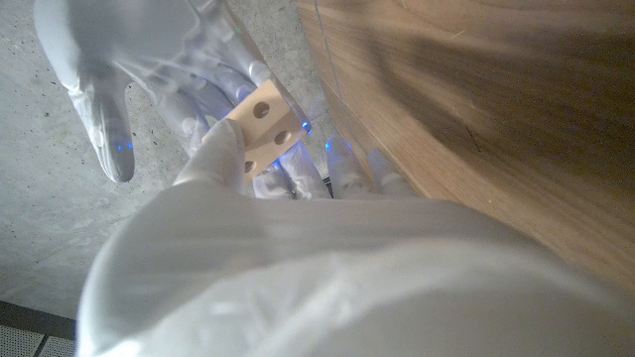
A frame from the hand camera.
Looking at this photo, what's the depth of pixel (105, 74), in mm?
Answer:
Estimated at 166 mm.
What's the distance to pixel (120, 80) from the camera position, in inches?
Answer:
I'd say 6.8 in.
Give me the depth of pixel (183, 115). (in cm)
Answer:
About 17.8 cm.
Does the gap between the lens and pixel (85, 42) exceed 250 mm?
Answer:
no
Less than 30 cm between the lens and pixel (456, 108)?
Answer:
yes
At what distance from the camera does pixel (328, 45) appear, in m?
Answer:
0.424 m from the camera.
